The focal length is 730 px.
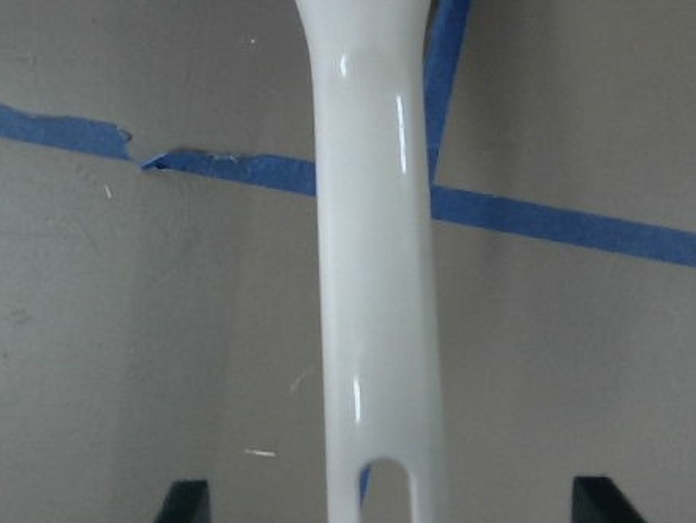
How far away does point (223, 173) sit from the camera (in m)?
0.211

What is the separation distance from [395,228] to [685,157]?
109mm

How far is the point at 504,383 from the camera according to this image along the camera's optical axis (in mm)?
225

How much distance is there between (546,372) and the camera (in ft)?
0.732

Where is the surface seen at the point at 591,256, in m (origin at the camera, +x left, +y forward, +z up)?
(-0.071, 0.213, 0.001)

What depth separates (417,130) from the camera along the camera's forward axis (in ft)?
0.466

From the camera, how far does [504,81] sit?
200 millimetres

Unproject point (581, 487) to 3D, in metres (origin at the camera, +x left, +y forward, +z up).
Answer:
(-0.047, 0.147, -0.045)

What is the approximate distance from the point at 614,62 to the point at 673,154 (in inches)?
1.22

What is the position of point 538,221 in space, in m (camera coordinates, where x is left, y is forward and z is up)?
(-0.055, 0.211, 0.011)

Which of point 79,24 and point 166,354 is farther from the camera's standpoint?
point 166,354

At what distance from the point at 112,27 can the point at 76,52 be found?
0.043 ft

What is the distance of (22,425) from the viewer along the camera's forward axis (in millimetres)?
236

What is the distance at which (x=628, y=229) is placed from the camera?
0.211m

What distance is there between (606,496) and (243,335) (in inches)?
4.67

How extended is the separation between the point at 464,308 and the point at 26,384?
0.459 feet

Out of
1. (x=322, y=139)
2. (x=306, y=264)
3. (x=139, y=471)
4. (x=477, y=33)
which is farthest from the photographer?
(x=139, y=471)

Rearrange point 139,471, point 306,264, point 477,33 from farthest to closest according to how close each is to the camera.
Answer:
point 139,471 > point 306,264 > point 477,33

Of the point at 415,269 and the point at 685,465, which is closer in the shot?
the point at 415,269

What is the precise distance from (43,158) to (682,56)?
0.183 m

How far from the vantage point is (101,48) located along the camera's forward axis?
8.02 inches

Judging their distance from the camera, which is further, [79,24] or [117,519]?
[117,519]

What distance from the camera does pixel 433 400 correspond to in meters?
0.143
